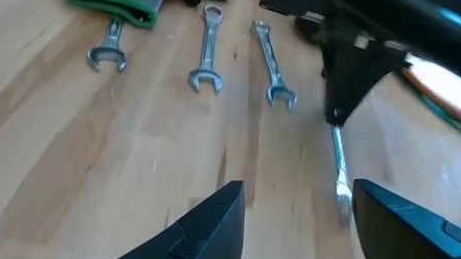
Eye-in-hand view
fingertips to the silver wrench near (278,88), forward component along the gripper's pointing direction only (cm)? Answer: 21.9 centimeters
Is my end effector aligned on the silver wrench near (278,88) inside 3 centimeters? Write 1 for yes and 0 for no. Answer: 1
